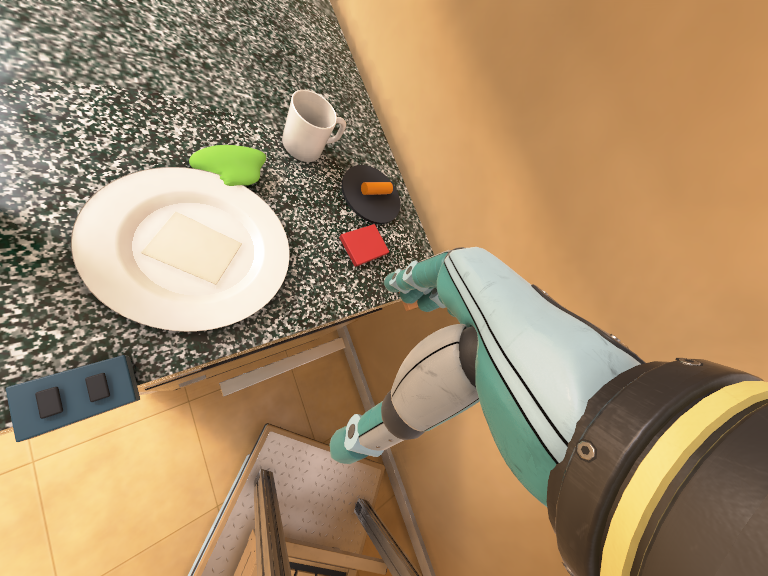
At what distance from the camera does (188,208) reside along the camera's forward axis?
42.6cm

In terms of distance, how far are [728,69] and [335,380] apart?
145.0 centimetres

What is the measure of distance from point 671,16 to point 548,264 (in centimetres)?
38.3

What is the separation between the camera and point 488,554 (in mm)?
935

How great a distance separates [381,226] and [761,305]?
0.599m

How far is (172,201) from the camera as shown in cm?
41.4

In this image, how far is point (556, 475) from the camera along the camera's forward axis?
0.199 feet

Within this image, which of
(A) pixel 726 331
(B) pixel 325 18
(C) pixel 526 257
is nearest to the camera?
(A) pixel 726 331

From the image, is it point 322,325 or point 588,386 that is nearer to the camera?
point 588,386

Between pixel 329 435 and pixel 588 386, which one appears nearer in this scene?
pixel 588 386

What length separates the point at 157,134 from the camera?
1.442 ft

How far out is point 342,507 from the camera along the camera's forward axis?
108.1 cm

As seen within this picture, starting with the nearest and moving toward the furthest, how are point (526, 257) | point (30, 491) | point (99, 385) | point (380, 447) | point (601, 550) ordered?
point (601, 550), point (380, 447), point (99, 385), point (526, 257), point (30, 491)

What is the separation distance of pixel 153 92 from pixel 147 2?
204 mm

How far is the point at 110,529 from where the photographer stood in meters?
0.879

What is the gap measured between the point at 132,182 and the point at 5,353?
24.4 centimetres

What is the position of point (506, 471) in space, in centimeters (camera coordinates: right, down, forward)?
(35.3, 52.9, 79.0)

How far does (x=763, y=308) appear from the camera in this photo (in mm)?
371

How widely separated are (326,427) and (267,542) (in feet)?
2.187

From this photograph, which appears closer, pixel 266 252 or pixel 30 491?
pixel 266 252

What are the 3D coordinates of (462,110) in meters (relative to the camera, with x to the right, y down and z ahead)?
(0.185, -0.419, 0.646)

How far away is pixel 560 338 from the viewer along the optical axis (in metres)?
0.072

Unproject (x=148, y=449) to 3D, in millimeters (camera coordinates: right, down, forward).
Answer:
(-840, 576, 977)
